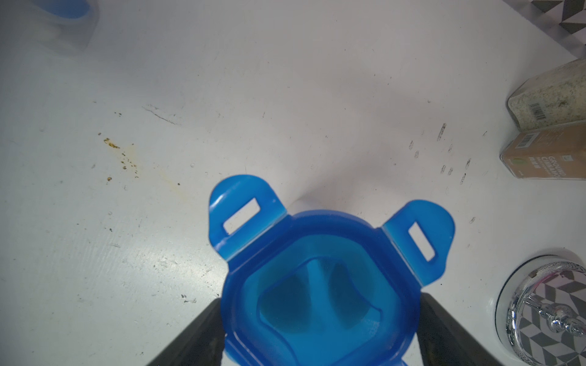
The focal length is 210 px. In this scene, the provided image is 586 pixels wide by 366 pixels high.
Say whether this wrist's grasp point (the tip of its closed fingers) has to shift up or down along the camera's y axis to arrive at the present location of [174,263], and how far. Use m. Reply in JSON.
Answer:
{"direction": "down", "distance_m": 0.023}

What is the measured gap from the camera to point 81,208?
0.21 m

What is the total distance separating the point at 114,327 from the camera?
0.22 m

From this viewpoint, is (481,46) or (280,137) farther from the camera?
(481,46)

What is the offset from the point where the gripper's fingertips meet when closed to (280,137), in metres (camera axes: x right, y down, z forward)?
(-0.032, -0.108, 0.135)

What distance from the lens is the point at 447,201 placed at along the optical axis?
264mm

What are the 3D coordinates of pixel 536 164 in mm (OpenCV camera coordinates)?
(252, -29, 226)

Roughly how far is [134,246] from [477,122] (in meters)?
0.43

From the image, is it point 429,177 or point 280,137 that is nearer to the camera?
point 280,137

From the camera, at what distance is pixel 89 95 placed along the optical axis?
202 millimetres

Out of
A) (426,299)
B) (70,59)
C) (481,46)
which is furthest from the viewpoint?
(481,46)

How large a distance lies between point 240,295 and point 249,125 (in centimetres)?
17.9

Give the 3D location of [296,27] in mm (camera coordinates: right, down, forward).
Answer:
(-14, -168, 223)

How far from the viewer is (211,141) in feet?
0.72

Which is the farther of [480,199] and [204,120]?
[480,199]

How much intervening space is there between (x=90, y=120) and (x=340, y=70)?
10.35 inches

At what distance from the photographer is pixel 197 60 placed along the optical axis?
0.697 ft

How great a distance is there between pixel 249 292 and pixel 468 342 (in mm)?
78

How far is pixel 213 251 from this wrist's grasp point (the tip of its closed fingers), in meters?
0.17

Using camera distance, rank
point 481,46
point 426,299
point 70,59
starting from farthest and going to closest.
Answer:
point 481,46 > point 70,59 > point 426,299

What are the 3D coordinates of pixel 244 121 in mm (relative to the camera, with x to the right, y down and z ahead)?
(-71, -72, 223)

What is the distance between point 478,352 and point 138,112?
0.968 feet

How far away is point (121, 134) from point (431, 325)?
0.952 ft

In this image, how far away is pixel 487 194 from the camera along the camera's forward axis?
271 mm

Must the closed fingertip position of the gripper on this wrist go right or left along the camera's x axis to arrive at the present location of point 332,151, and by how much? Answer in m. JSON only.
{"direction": "right", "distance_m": 0.027}

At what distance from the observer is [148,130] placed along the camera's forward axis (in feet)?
0.69

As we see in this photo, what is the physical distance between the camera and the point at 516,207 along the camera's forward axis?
279 millimetres
